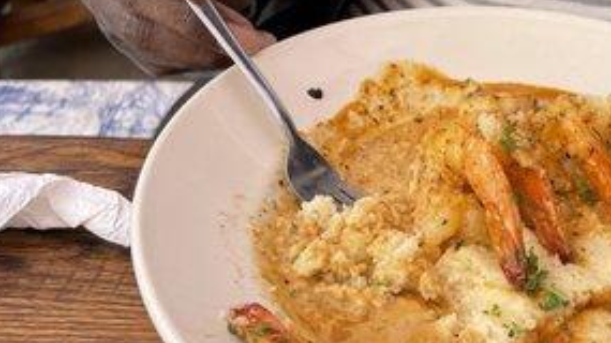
### The shrimp at x=496, y=206 from the shrimp and grits at x=519, y=264, distance?
About 2.9 centimeters

### How far back from the lens is the shrimp and grits at x=519, y=264?
About 61.3 centimeters

### What's the depth of the silver fork at x=299, y=148 in this frame?
About 67.1 centimeters

